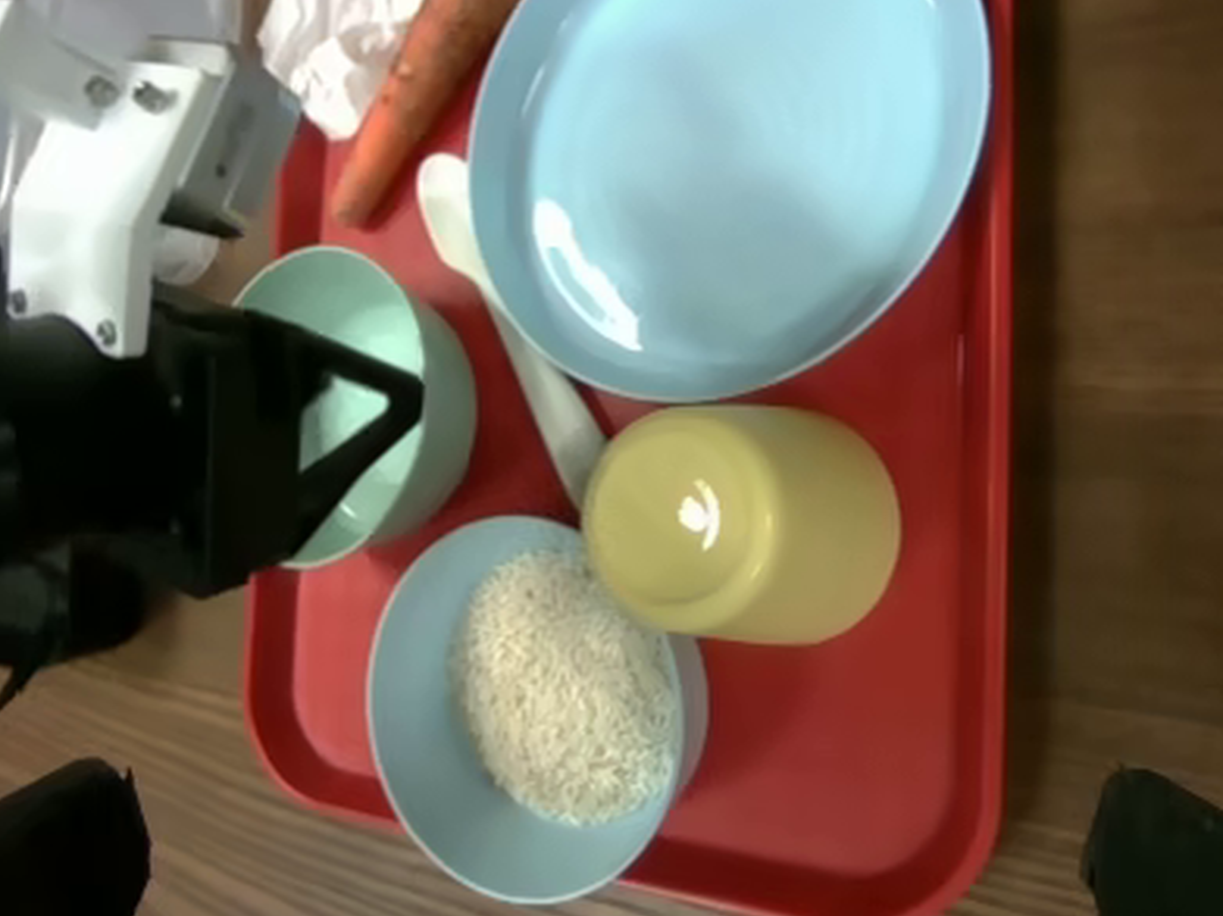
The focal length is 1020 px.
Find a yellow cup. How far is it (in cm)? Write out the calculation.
Position in the image: (739, 504)
Edge pixels: (742, 407), (742, 639)
Apparent span = 639 - 407 = 232 px
Actual span ≈ 5.9 cm
Depth = focal length · actual span / apparent span = 1020 · 5.9 / 232 = 25.9 cm
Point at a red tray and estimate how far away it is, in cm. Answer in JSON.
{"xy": [839, 811], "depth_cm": 31.1}
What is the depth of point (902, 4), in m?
0.320
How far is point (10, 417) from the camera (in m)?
0.215
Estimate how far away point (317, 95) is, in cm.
41.0
